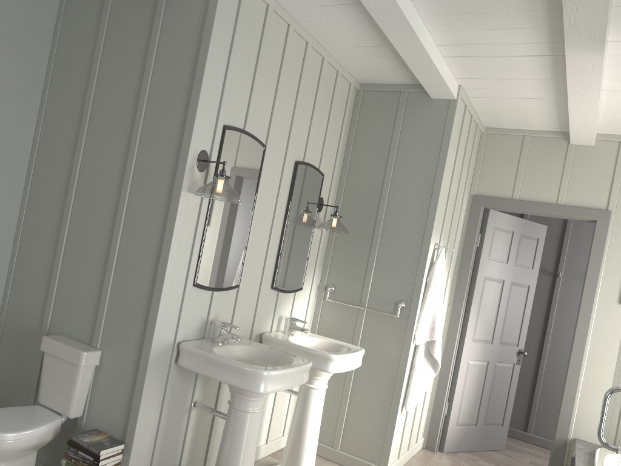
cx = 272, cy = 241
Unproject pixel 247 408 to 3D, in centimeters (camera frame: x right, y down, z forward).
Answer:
(-13, 83, 267)

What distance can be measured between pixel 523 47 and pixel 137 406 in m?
2.75

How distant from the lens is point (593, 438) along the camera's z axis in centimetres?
398

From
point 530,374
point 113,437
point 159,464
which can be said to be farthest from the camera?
point 530,374

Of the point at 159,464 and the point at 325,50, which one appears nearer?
the point at 159,464

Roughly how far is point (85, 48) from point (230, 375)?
1969 millimetres

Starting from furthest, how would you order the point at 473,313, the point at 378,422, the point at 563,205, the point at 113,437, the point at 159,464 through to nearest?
the point at 473,313 > the point at 563,205 > the point at 378,422 > the point at 159,464 > the point at 113,437

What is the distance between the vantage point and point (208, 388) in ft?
9.91

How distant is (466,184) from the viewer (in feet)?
14.3

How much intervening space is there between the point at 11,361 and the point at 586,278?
159 inches

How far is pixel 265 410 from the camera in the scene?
3.65m

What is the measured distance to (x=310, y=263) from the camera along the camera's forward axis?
3.87 meters

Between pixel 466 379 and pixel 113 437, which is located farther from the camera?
pixel 466 379

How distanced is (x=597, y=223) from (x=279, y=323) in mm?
2563

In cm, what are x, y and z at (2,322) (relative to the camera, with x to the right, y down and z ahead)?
(-158, 47, 312)

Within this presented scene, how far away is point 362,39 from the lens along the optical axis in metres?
3.24

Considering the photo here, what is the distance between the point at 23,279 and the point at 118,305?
763 mm

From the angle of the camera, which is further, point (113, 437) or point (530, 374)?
point (530, 374)

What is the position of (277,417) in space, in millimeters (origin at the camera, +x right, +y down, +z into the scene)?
(30, 1253, 3823)

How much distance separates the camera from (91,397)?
2.71m

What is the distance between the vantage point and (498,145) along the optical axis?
451 centimetres

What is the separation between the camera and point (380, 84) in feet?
13.0

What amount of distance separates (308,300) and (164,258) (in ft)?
5.36
